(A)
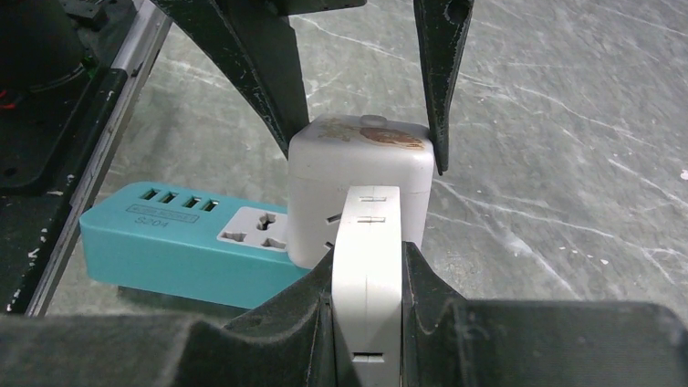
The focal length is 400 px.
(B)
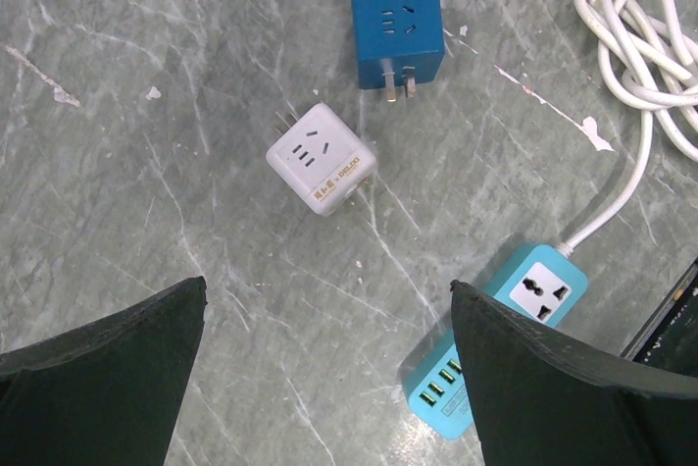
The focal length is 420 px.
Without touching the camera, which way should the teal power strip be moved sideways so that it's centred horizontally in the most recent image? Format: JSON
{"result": "left"}

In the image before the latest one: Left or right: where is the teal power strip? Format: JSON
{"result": "left"}

